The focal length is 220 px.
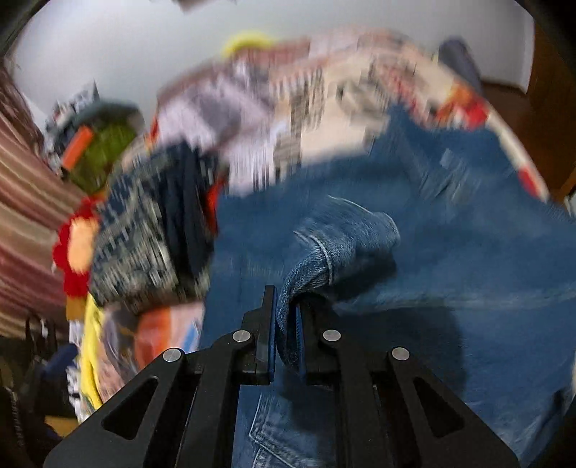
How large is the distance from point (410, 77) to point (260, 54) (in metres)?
0.355

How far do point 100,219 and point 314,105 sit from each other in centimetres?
40.4

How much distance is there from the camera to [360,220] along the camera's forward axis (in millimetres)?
136

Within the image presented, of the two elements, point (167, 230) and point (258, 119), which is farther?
point (258, 119)

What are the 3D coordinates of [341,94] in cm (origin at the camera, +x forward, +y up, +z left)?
(29.2, 23.0, -9.4)

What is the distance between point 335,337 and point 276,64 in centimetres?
54.6

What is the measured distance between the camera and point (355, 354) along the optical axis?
0.067 metres

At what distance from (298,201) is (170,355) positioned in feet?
0.579

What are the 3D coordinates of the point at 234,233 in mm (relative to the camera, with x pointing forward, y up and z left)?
(216, 5, 48)

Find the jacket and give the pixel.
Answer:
[450, 252]

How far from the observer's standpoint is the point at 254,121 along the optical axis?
1.245 ft

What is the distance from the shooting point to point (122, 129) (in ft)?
3.445

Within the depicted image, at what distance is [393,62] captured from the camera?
0.277 metres

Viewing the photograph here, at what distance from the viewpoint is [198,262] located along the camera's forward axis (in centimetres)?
26.3

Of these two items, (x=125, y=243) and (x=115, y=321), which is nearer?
(x=125, y=243)

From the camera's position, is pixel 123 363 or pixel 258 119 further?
pixel 258 119

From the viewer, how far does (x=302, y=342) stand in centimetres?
7.8

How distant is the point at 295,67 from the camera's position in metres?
0.379
